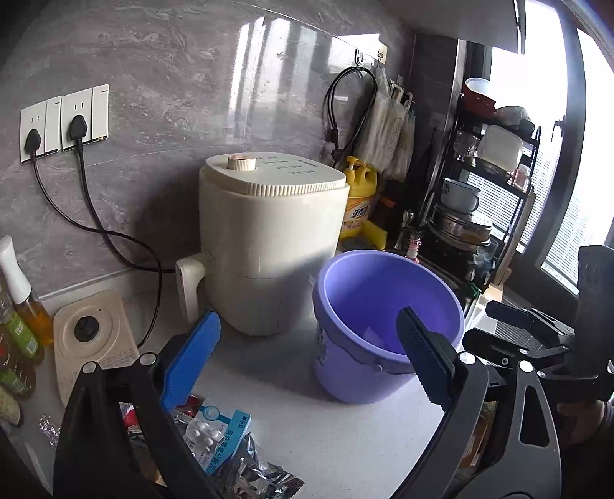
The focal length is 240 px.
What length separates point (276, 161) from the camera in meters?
0.351

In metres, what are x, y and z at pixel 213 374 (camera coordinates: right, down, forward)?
(-0.135, 0.186, 0.289)

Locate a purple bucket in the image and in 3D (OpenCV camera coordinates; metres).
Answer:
(388,319), at (0.136, 0.121, 0.363)

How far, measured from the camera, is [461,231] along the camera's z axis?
0.587m

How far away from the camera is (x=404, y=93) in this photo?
56.3 cm

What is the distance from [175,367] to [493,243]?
2.904 feet

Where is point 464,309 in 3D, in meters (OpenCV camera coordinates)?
(0.408, 0.162, 0.494)

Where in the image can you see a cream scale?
(92, 338)

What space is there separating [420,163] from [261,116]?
540 mm

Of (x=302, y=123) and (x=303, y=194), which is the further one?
(x=302, y=123)

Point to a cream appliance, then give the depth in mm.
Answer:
(269, 246), 273 mm

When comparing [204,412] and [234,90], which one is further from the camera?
[234,90]

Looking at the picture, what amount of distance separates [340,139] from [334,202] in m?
0.354

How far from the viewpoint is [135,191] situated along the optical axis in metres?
0.314

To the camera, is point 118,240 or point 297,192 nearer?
point 297,192

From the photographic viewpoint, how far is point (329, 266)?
286 millimetres

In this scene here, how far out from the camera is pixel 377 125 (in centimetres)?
55.1

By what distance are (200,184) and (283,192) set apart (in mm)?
137

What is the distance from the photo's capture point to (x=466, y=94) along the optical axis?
0.450 m

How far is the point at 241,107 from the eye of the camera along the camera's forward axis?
37.1cm
